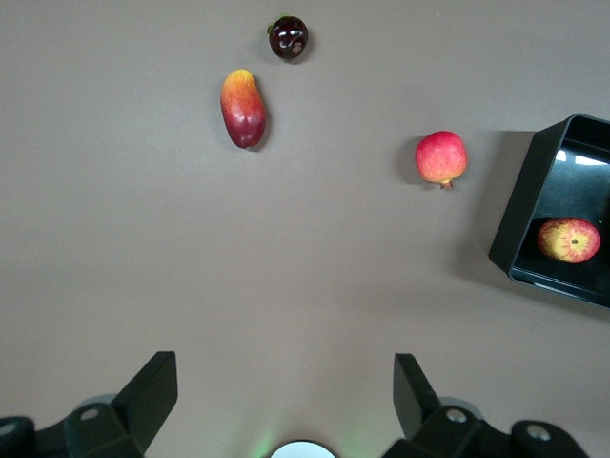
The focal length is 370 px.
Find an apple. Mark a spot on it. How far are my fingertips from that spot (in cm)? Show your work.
Where the fingertips would meet: at (284, 372), depth ≈ 16.4 cm
Apple: at (569, 239), depth ≈ 54.4 cm
Ahead = object depth - fingertip depth = 54.4 - 16.4 = 38.0 cm
Right of the fingertips ≈ 39.9 cm
Down from the fingertips ≈ -5.2 cm
Straight-line distance = sqrt(ahead^2 + right^2 + down^2) = sqrt(38.0^2 + 39.9^2 + (-5.2)^2) = 55.3 cm
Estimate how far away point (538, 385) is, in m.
0.650
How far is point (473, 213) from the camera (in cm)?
61.6
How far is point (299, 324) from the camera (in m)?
0.672
